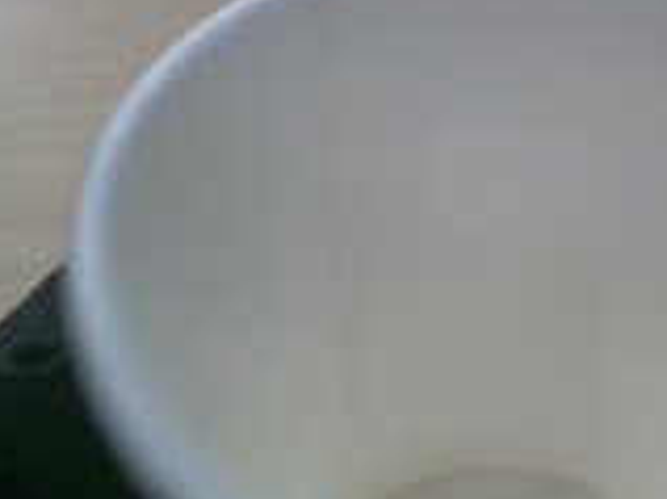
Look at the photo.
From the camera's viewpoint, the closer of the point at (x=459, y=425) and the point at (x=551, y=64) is the point at (x=551, y=64).
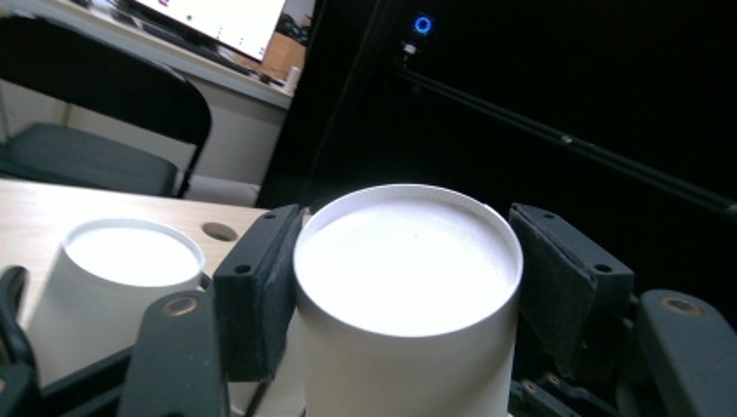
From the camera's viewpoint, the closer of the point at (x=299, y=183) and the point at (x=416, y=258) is the point at (x=416, y=258).
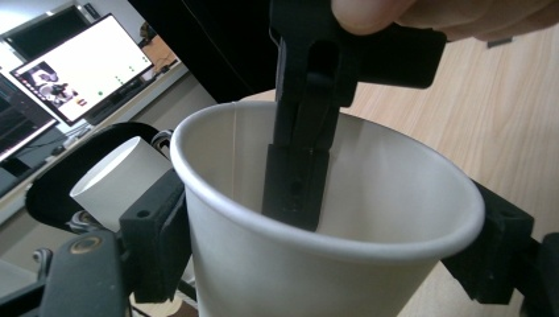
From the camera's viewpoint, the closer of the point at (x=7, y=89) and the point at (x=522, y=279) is the point at (x=522, y=279).
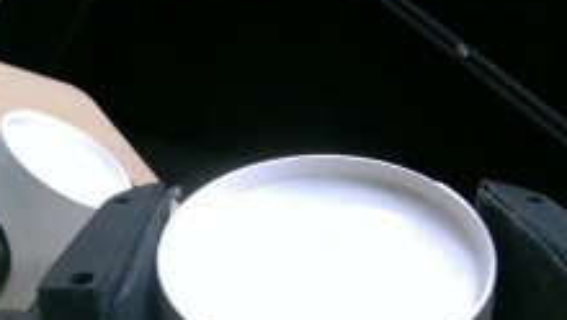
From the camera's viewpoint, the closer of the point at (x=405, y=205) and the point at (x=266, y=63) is the point at (x=405, y=205).
